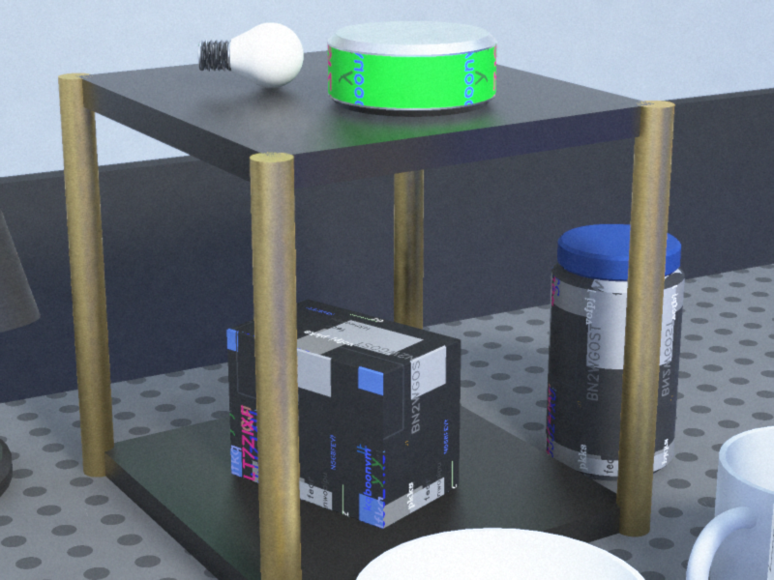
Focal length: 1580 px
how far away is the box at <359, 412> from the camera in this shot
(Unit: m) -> 0.827
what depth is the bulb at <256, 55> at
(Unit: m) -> 0.818
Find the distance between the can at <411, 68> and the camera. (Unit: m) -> 0.757
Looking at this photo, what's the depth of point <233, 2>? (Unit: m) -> 3.697
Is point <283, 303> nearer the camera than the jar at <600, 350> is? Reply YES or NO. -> YES
